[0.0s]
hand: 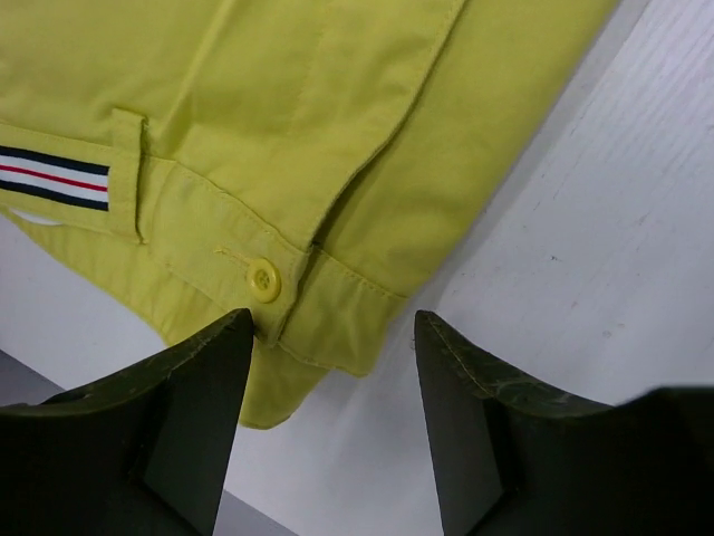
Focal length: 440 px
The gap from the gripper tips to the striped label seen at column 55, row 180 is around 13.0 cm.
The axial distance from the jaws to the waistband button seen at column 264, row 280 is 1.0 cm.
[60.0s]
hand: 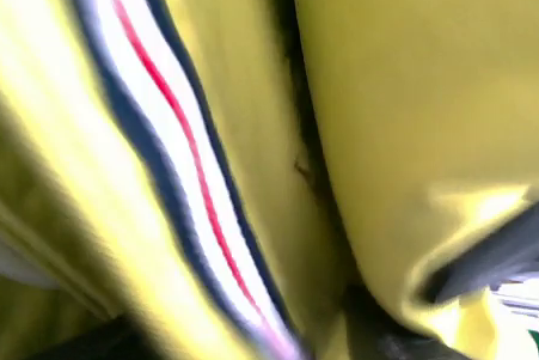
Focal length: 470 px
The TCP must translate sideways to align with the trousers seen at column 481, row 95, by 3.9 cm to the right.
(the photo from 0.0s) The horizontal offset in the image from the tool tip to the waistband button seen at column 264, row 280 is 2.3 cm to the left.
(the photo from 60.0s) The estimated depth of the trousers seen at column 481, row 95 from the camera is 7.7 cm.
